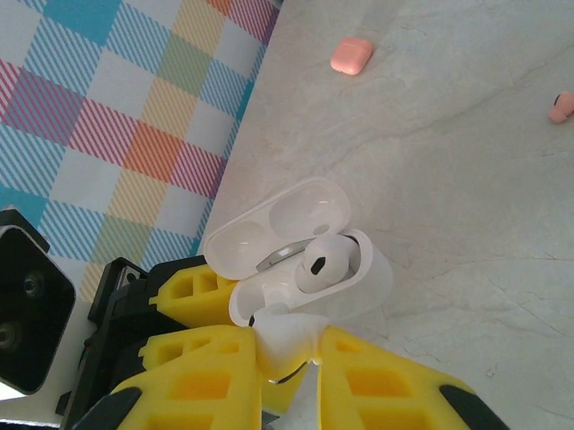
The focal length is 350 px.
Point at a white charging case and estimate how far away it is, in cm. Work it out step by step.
Location: (314, 208)
Opposite edges: (229, 302), (361, 232)
Span in the image = sqrt((361 - 229)**2 + (302 - 232)**2) = 149 px
Physical span ~ 5.6 cm
Distance from the camera = focal length * physical span / span in the image = 350 * 5.6 / 149 = 13.2 cm
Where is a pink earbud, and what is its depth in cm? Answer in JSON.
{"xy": [562, 107], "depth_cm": 25.7}
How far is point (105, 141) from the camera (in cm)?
59.1
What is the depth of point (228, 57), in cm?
70.4
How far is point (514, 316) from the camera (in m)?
0.252
